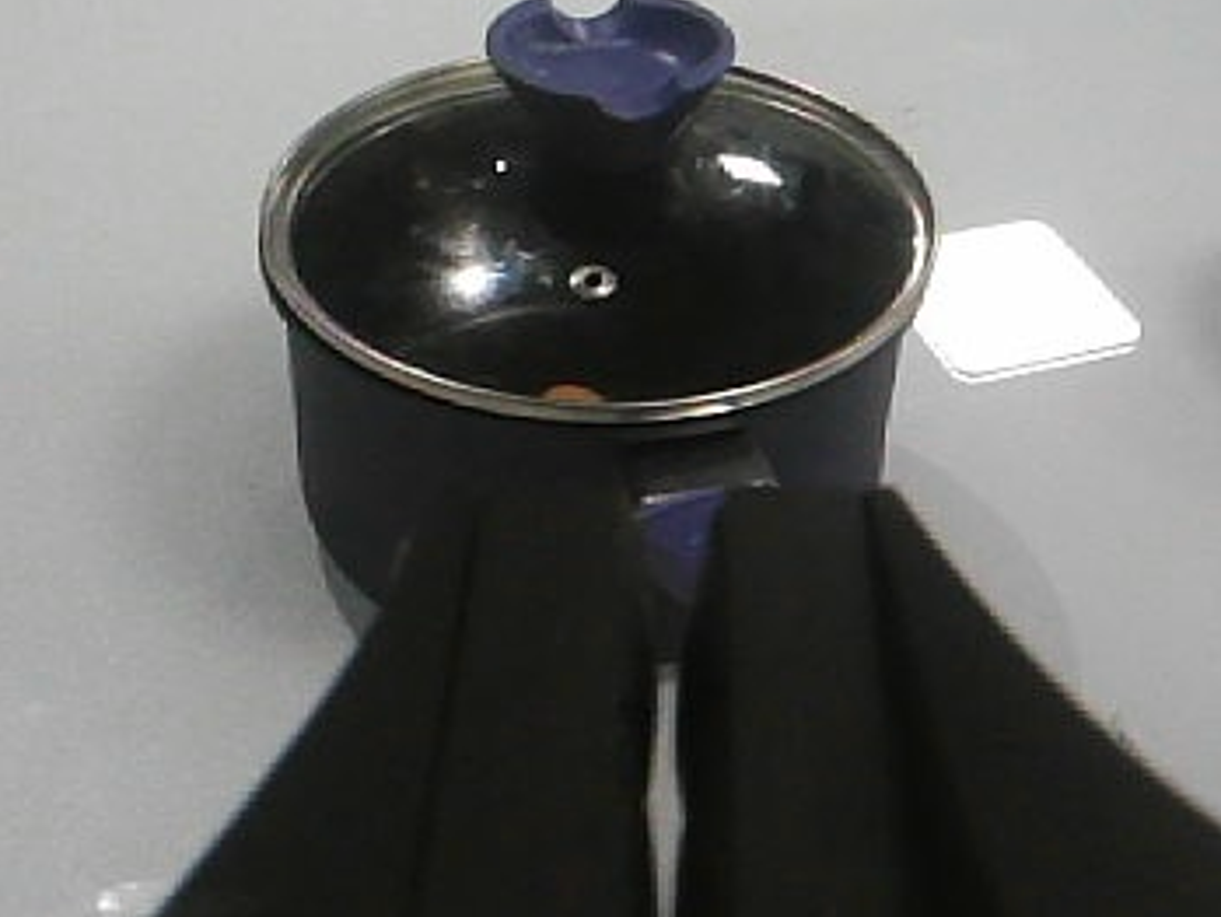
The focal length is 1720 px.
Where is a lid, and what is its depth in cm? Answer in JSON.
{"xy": [802, 225], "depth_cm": 43.1}
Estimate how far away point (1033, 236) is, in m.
0.611
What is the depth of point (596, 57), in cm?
42.5
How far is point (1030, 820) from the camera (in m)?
0.079
